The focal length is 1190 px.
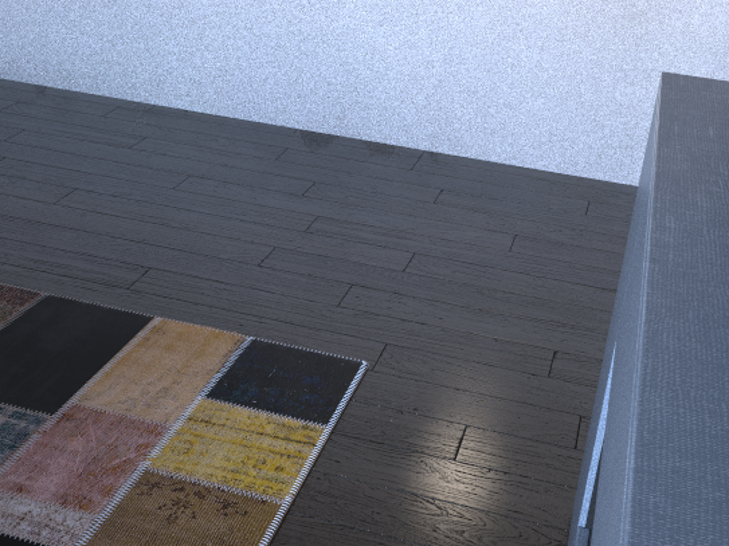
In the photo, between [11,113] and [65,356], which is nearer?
[65,356]

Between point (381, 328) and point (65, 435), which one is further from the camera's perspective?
point (381, 328)

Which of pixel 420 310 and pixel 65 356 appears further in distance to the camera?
pixel 420 310

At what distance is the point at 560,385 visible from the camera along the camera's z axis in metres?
2.73

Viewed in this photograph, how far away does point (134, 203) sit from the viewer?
352 cm

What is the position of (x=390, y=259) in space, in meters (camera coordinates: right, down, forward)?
(0.07, -0.04, 3.32)

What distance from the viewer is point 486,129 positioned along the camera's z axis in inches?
167

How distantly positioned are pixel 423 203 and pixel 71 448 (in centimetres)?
180

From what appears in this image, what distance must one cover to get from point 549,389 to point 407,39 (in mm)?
1862

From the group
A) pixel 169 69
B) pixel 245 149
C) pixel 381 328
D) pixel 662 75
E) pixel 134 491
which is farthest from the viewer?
pixel 169 69

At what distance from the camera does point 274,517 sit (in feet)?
6.96

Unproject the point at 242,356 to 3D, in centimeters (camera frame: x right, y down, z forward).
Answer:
(-28, 19, 267)

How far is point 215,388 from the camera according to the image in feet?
8.29

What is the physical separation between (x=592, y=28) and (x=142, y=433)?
238 centimetres

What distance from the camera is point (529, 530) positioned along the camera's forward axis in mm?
2191

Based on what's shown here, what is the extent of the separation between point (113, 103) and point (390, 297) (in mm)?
1858

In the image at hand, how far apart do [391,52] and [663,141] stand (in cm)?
276

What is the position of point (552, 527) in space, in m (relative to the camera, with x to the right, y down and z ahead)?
(0.34, 0.47, 2.21)

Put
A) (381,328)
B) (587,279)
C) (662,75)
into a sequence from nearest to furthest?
(662,75) < (381,328) < (587,279)

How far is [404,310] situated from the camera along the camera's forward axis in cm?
302

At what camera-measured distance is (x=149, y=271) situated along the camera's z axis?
10.1 ft

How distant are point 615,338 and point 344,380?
1052mm

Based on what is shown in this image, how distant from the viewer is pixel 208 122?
4372mm
